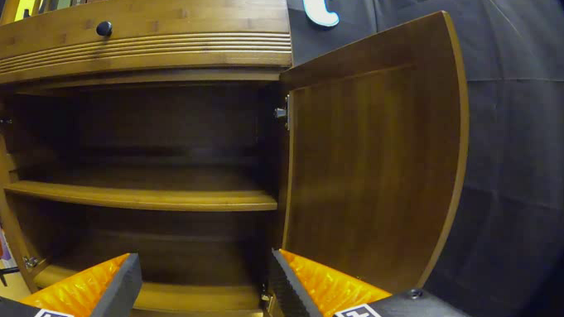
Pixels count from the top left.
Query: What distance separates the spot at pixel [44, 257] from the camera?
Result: Around 39.2 cm.
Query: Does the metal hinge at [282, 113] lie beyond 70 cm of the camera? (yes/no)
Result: no
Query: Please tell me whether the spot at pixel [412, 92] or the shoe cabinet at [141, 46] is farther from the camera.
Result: It would be the shoe cabinet at [141, 46].
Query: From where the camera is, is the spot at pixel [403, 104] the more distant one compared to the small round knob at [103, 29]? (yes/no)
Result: no
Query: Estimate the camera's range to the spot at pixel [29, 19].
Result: Looks like 23.1 cm.
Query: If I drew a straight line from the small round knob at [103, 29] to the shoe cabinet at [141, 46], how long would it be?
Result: 6.6 cm
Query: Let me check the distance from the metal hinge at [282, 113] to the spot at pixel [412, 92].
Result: Estimated: 23.1 cm.
